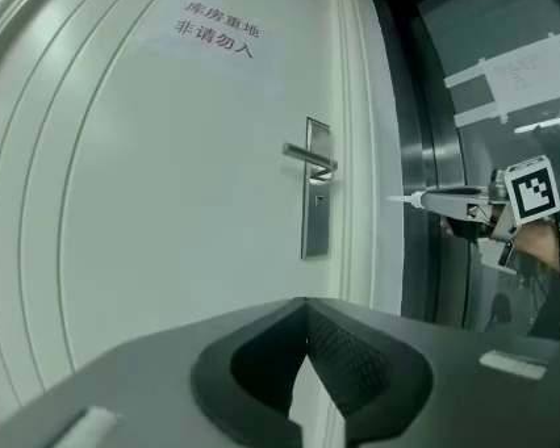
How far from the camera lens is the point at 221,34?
329 mm

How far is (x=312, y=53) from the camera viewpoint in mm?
442

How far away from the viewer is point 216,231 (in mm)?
347

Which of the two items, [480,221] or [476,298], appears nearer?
[480,221]

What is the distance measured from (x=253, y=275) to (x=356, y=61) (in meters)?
0.69

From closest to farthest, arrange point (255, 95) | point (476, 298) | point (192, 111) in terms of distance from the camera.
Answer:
point (192, 111) → point (255, 95) → point (476, 298)

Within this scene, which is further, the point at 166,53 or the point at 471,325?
the point at 471,325

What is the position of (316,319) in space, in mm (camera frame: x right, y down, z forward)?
(17, 50, 96)

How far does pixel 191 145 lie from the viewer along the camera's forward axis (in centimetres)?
32.4

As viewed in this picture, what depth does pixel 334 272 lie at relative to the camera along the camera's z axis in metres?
0.44

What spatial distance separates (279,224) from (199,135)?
226 mm

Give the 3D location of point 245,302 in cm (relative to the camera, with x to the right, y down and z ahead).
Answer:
(-6.7, 14.9, 36.7)

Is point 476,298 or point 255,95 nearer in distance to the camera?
point 255,95

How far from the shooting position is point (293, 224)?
41.4cm

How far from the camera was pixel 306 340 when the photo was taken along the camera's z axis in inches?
4.12

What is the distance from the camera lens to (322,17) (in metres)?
0.47

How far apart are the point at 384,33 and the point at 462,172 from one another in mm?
768

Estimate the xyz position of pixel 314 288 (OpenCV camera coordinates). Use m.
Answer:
(0.076, 0.146, 0.433)

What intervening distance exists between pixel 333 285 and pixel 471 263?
0.48 metres

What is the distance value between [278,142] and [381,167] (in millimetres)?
325

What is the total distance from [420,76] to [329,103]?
548 millimetres

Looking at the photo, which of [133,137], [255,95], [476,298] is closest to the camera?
[133,137]

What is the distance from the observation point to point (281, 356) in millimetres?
89
